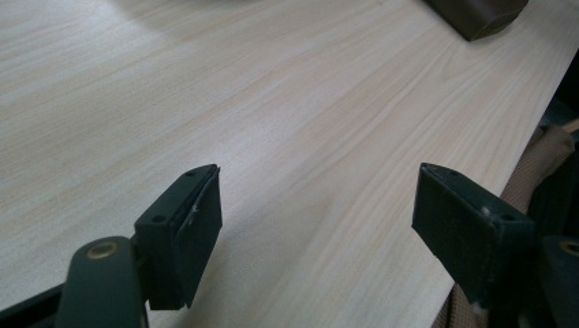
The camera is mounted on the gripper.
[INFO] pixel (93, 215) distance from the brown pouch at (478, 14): 292 millimetres
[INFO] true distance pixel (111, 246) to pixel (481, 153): 205 millimetres
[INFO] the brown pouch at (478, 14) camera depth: 234 millimetres
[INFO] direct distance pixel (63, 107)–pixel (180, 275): 114 millimetres
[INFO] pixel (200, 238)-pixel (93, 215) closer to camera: Pixel (200, 238)
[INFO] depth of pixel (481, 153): 188 millimetres
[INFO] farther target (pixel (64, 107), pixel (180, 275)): Pixel (64, 107)
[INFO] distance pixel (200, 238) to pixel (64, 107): 105 millimetres
